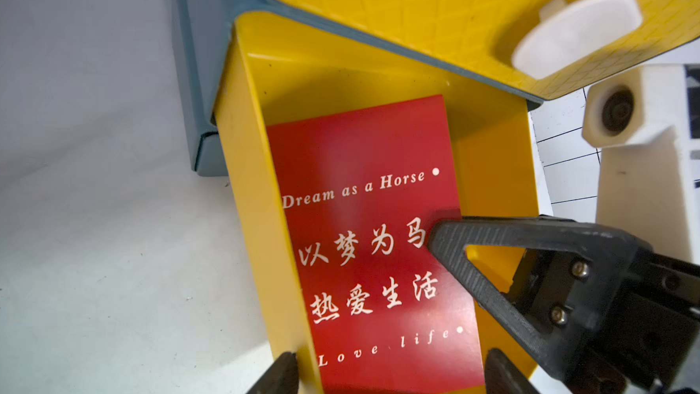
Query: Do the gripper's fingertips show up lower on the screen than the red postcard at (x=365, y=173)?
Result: Yes.
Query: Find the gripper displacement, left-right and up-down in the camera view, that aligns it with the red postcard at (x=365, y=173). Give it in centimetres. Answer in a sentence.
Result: Translate 0.8cm left and 4.5cm up.
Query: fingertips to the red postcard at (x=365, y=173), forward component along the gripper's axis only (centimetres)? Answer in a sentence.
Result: The red postcard at (x=365, y=173) is 5.6cm ahead.
